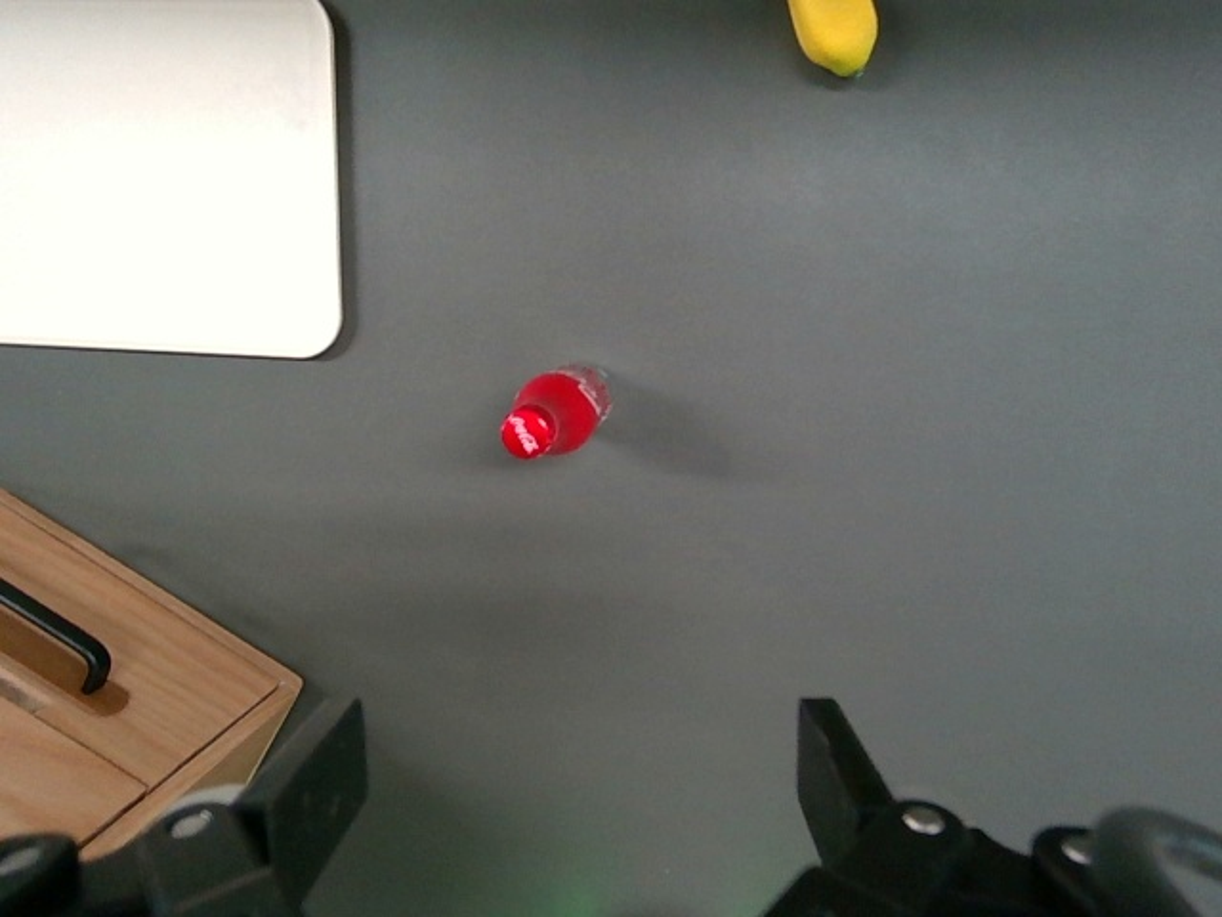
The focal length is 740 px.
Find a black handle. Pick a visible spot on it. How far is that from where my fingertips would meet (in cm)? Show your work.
Where the fingertips would meet: at (573, 712), depth: about 15.5 cm
Black handle: at (27, 606), depth: about 50.9 cm
Ahead = object depth - fingertip depth = 50.9 - 15.5 = 35.4 cm
Right of the fingertips: about -40.5 cm
Down from the fingertips: about 5.0 cm
Distance = sqrt(ahead^2 + right^2 + down^2) = sqrt(35.4^2 + (-40.5)^2 + 5.0^2) = 54.0 cm
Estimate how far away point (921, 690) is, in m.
0.595
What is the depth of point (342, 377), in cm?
58.8
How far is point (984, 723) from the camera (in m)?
0.596
